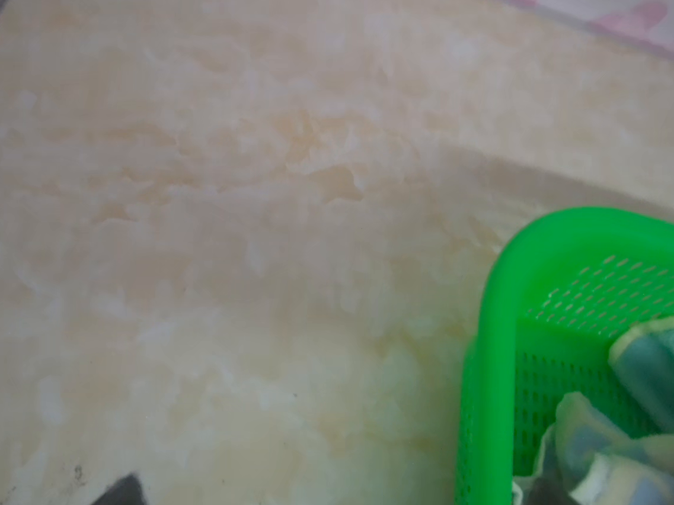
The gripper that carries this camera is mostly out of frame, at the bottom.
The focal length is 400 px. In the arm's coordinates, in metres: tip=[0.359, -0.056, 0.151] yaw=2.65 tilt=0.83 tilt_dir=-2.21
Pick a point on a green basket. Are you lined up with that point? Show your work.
Green basket: pixel (596, 270)
Spot straight below the gripper: (288, 459)
Offset right in the image ~ 0.157 m
Offset up in the image ~ 0.088 m
Image right, in the arm's axes = (cos(yaw), sin(yaw)) = (cos(2.65), sin(2.65)) = (-0.882, 0.472)
Image up, in the arm's axes = (-sin(yaw), cos(yaw)) = (-0.472, -0.882)
Move = offset right * image right + offset up * image up = 0.157 * (-0.882, 0.472) + 0.088 * (-0.472, -0.882) = (-0.180, -0.004) m
Goal = tip + move = (0.359, -0.056) + (-0.180, -0.004) = (0.179, -0.060) m
Distance to move = sqrt((-0.180)**2 + (-0.004)**2) = 0.180 m
Lined up (within 0.02 m)? 0.180 >= 0.02, so no
